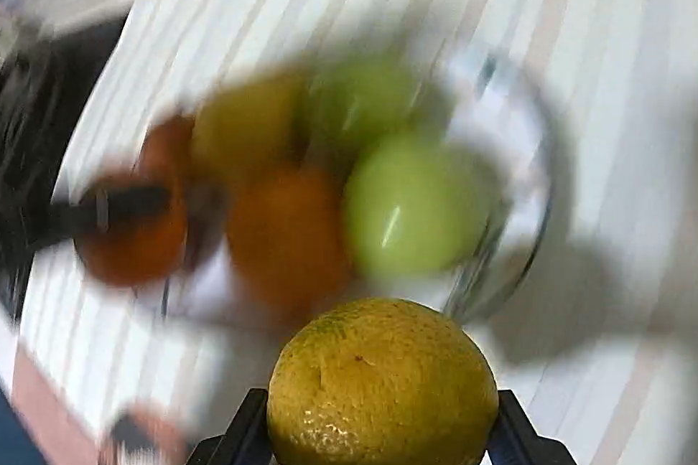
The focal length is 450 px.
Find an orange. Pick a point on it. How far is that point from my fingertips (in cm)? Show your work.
Where the fingertips would meet: pixel (383, 408), depth ~ 12.9 cm
Orange: pixel (284, 226), depth ~ 18.1 cm
Ahead = object depth - fingertip depth = 18.1 - 12.9 = 5.2 cm
Right of the fingertips ~ -4.1 cm
Down from the fingertips ~ -6.1 cm
Straight-line distance = sqrt(ahead**2 + right**2 + down**2) = sqrt(5.2**2 + (-4.1)**2 + (-6.1)**2) = 9.0 cm
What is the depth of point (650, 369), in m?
0.17
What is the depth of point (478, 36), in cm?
21.8
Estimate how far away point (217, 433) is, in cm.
25.2
